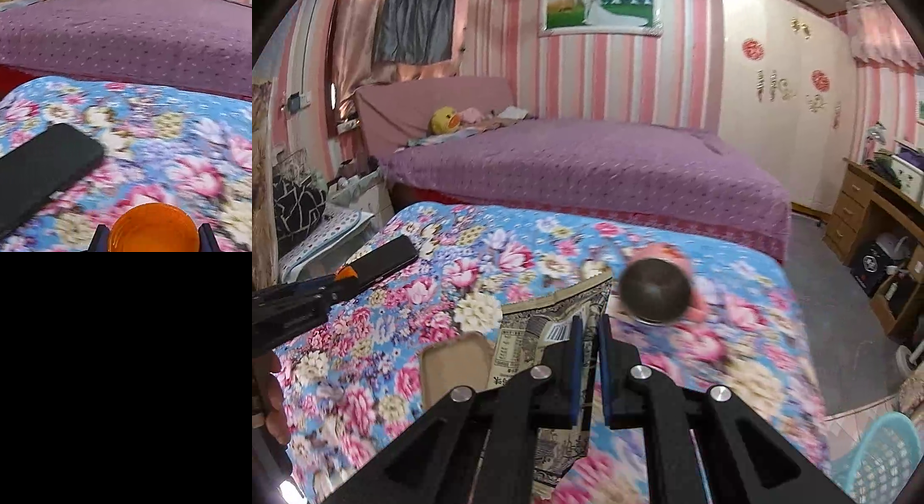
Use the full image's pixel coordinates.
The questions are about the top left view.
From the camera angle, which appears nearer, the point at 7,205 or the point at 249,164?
the point at 7,205

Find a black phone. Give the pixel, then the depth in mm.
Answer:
(32, 178), 247 mm

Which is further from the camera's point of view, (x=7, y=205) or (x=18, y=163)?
(x=18, y=163)

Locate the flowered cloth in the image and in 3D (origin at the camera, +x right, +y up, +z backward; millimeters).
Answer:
[175,159], at (53, -35, -290)

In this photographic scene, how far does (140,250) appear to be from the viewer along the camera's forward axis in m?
0.107

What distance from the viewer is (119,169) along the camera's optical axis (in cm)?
27.8

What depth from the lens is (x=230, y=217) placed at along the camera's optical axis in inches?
9.05

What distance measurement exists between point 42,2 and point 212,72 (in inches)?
48.50

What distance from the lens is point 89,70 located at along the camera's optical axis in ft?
3.230

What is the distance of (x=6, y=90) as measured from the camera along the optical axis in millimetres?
1104

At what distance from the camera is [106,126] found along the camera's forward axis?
1.096ft

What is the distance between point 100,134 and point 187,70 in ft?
2.160

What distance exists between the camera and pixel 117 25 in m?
0.943

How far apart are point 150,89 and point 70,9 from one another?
100.4 centimetres

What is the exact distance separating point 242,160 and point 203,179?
61 mm

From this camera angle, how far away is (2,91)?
43.72 inches

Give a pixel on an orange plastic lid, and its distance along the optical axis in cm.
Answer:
[154, 247], 10.6 cm

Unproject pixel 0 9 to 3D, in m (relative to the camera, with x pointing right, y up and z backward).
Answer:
(-0.712, 0.676, -1.331)

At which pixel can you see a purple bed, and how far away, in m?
[153,40], 0.891 m

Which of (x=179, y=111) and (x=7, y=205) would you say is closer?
(x=7, y=205)

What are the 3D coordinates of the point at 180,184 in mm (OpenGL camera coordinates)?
(54, -57, -263)
